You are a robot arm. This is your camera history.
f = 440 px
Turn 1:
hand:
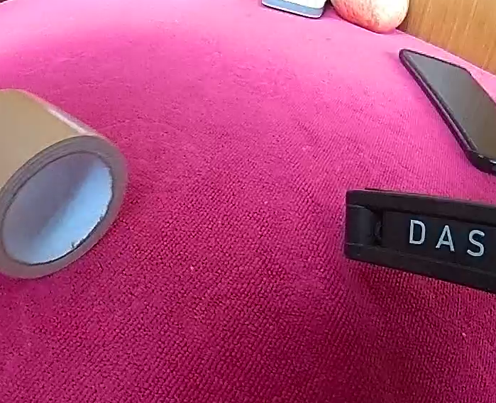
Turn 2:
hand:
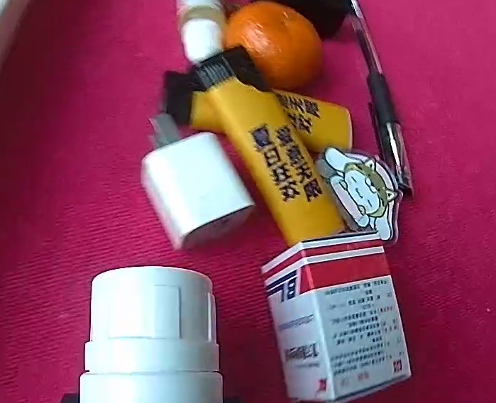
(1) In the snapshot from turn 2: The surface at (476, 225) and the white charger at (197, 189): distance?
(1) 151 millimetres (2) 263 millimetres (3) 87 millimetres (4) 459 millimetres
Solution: 1
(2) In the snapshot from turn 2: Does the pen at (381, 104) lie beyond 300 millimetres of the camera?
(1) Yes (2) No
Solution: 2
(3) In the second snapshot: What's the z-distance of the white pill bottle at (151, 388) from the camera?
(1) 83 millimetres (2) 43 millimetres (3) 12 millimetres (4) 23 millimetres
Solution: 1
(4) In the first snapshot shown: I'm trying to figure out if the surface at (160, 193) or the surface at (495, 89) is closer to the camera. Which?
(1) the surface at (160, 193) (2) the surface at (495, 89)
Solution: 1
